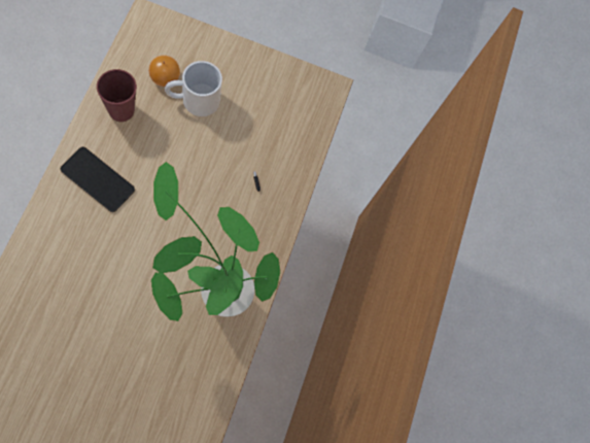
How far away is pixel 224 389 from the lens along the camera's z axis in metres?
1.328

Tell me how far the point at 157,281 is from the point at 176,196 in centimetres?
18.6

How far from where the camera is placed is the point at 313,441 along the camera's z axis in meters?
1.577

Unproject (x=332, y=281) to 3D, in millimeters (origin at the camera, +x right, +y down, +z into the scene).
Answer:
(120, 195, 2257)

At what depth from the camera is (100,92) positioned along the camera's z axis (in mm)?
1385

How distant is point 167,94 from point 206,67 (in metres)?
0.099

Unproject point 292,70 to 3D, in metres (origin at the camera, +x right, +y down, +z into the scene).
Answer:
(-0.005, -0.338, 1.558)

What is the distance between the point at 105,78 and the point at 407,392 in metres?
0.853

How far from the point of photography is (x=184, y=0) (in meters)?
2.495

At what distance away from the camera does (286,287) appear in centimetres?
222.9

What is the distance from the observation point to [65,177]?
1.408 meters

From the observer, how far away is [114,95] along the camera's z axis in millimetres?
1454

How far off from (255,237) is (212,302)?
0.138 m

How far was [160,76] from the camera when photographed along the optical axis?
1.451 metres

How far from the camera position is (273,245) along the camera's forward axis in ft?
4.683

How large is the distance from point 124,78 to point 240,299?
1.672 feet

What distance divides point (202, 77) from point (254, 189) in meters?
0.266

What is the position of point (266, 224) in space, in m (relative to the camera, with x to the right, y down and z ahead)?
(-0.060, 0.005, 1.439)
